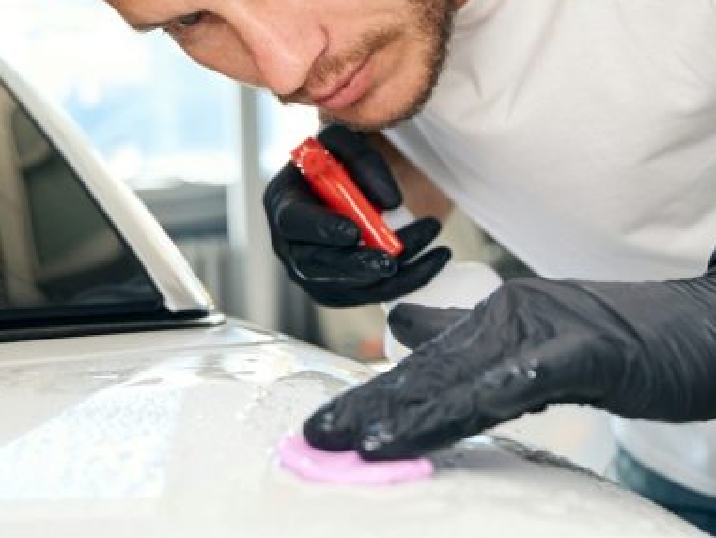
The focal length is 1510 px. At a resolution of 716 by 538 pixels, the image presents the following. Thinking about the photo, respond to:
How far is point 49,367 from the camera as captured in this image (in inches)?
43.2

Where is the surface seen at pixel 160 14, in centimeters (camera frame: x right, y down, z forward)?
(-15, -20, 117)

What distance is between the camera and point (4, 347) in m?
1.21

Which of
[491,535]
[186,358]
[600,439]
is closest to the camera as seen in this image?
[491,535]

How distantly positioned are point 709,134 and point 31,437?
59 cm

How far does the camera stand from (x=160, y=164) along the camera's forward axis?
30.6 ft

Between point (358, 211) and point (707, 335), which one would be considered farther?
point (358, 211)

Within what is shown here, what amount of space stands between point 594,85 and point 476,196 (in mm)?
315

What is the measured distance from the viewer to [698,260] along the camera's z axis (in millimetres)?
1267

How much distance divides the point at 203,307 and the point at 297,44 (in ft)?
0.95

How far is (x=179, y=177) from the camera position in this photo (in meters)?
9.36

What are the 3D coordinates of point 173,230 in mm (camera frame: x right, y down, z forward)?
(-1083, -238, 9247)

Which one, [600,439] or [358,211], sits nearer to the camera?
[358,211]

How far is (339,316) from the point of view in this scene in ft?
16.2

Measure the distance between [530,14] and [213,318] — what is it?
39 cm

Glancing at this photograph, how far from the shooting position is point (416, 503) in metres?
0.76

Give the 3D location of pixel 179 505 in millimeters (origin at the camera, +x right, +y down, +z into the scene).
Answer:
(-83, 111, 745)

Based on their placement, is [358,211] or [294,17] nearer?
[294,17]

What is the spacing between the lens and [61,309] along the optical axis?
4.21 ft

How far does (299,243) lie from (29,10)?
25.1 feet

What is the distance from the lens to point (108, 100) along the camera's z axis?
8937 mm

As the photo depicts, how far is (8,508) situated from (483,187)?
2.48ft

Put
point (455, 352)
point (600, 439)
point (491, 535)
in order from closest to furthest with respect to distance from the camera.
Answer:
point (491, 535), point (455, 352), point (600, 439)
